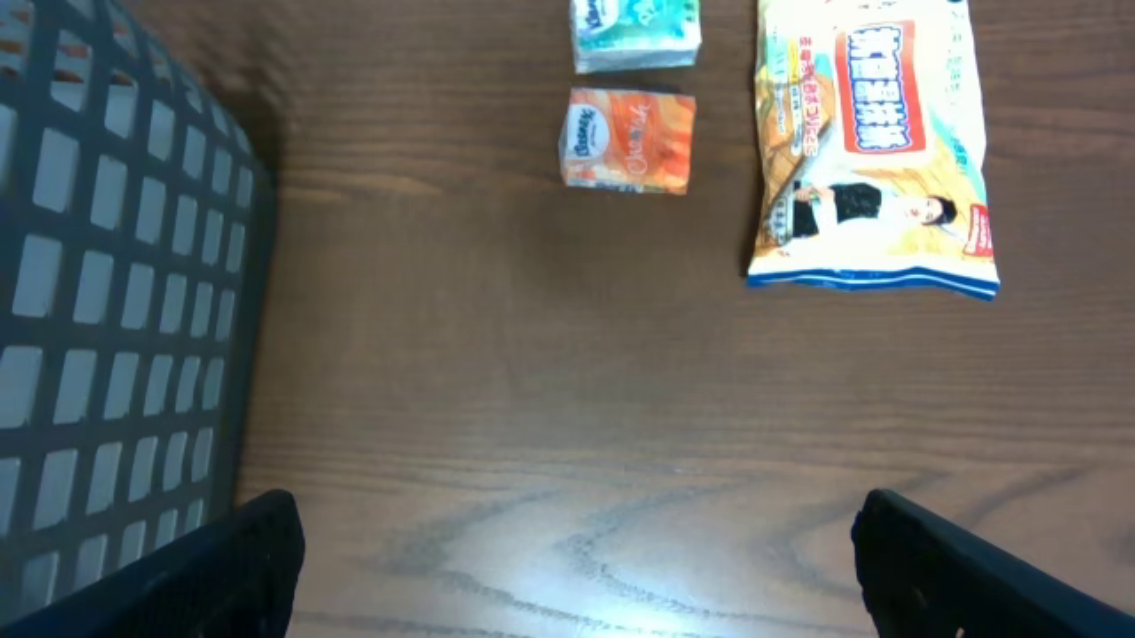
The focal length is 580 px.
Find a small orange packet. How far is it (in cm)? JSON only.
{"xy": [628, 126], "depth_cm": 32.8}
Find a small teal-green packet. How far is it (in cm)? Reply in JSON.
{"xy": [632, 34], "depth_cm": 33.3}
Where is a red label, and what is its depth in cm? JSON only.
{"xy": [884, 132], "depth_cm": 31.0}
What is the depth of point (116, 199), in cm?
21.5
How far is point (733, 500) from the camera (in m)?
0.328
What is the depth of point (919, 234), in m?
0.302
